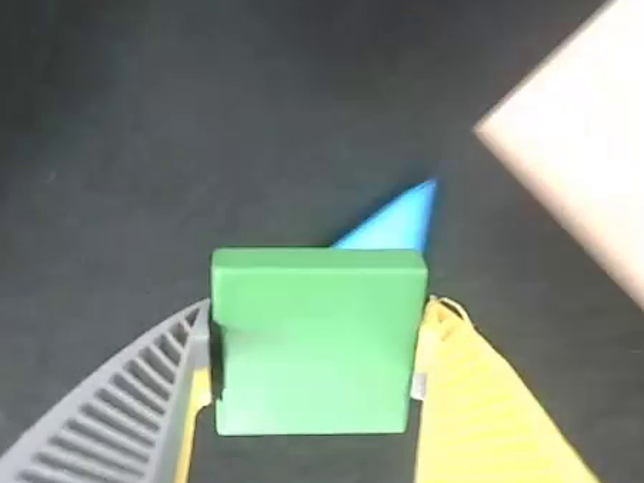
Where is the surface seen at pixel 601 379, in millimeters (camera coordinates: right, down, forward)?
(85, 42, 209)

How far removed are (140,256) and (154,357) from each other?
0.351 feet

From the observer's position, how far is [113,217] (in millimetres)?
207

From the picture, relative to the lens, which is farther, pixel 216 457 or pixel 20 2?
pixel 216 457

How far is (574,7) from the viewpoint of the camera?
0.578 ft

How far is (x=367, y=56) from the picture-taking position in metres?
0.184

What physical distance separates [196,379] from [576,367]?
5.53 inches

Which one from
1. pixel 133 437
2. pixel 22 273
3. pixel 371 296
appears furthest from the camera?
pixel 22 273

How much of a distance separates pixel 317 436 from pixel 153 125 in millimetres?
117

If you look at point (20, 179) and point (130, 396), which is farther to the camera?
point (20, 179)

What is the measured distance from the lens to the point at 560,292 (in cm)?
20.1

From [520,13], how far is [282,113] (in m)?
0.070

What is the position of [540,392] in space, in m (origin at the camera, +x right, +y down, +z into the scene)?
(0.068, 0.047, 0.212)

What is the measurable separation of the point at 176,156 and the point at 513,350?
121 millimetres

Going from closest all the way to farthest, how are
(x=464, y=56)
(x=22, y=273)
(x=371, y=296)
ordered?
(x=371, y=296) < (x=464, y=56) < (x=22, y=273)

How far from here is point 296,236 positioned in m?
0.203

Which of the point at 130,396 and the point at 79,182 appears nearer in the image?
the point at 130,396

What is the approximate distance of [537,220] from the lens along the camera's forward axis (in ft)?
0.640

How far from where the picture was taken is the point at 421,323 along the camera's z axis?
12.5 centimetres

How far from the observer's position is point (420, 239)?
195mm

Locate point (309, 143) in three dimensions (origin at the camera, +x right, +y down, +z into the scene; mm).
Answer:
(-4, -29, 193)

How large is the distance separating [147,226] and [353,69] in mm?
82

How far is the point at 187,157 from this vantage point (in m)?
0.198
